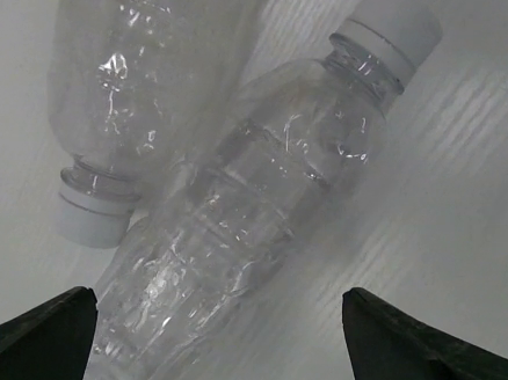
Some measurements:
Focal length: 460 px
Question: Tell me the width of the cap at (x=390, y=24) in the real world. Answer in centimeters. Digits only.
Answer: 3.4

